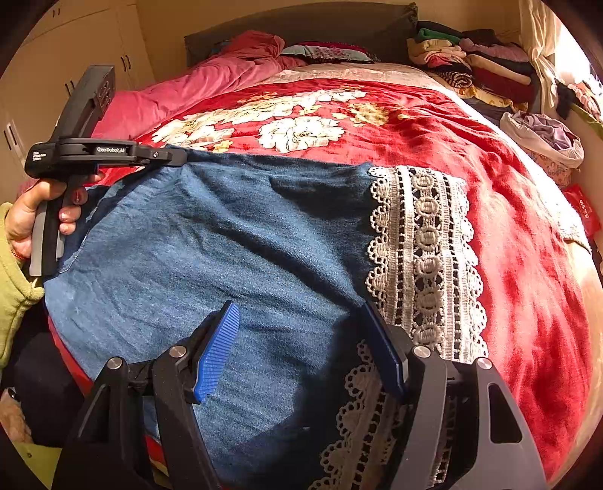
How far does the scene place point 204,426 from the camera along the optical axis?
3.18 inches

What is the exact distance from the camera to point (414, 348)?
7.2 centimetres

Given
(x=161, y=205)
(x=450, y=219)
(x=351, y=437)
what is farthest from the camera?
(x=161, y=205)

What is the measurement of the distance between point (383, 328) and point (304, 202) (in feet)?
0.318

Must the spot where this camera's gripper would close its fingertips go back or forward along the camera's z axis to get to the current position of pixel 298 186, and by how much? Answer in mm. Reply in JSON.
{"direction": "forward", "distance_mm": 30}

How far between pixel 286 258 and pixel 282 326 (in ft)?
0.128

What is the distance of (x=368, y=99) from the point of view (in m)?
0.351

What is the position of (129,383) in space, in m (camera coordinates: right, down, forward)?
(-0.059, 0.047, 0.054)

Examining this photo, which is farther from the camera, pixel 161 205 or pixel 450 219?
pixel 161 205

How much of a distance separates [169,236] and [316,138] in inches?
7.69

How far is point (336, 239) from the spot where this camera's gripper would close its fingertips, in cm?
4.6

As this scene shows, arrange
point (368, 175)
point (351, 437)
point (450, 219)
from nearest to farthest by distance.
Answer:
point (351, 437)
point (450, 219)
point (368, 175)

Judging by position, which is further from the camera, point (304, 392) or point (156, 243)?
point (156, 243)

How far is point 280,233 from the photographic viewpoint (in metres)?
0.141

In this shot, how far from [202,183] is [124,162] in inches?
3.06

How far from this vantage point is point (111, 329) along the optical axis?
0.116 m

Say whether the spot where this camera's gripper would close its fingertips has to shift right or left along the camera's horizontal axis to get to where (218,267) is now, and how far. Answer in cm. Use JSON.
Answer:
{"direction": "left", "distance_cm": 5.0}

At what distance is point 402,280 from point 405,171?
0.073 m

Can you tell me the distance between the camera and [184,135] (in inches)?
13.31

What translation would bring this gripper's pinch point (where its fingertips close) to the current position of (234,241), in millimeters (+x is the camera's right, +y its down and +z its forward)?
(-41, -41, 13)

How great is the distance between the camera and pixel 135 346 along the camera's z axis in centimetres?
10.7

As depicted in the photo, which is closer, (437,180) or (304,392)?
(304,392)

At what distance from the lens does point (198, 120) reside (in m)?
0.378

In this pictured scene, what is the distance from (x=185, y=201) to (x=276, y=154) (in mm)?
113

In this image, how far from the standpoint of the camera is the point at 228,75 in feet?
2.345

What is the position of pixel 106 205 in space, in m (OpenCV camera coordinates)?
(-0.220, -0.049, 0.194)

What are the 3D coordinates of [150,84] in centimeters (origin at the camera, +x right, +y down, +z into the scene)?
(-181.3, -200.4, 184.0)
